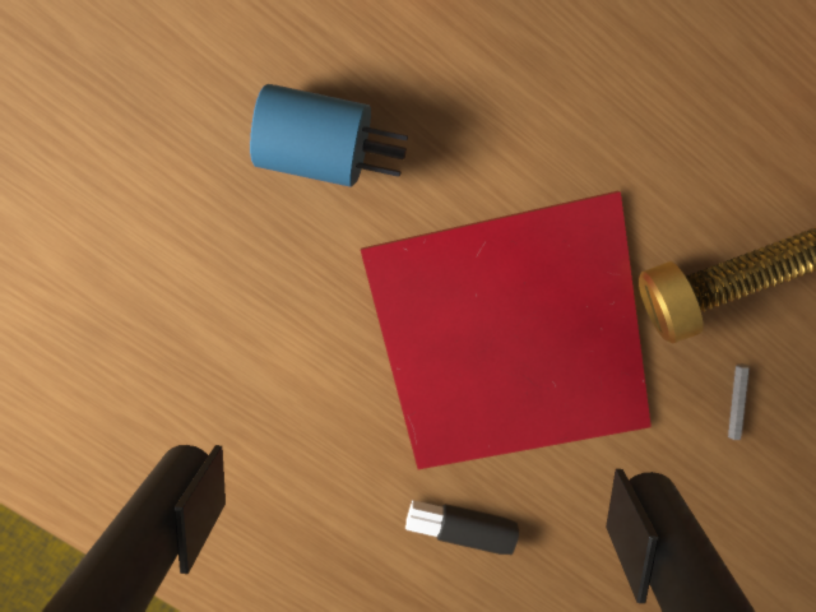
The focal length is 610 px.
From the end effector fingertips to the driver bit it is eighteen centimetres.
Taken left-right from the claw, the plug seen at (316,137) is located four centimetres to the left.
Measured left/right from the fingertips, the bolt sits eleven centimetres to the right.
From the fingertips, the distance to the plug seen at (464,527) comes to fifteen centimetres.
Distance from the fingertips to the spot at pixel (455,608): twenty centimetres.
Getting the TCP in line with the spot at pixel (619,587) takes ten centimetres to the right and fourteen centimetres down.
Relative to the jaws and in their own frame, the spot at pixel (759,515) is sixteen centimetres to the right, nine centimetres down and twelve centimetres forward.
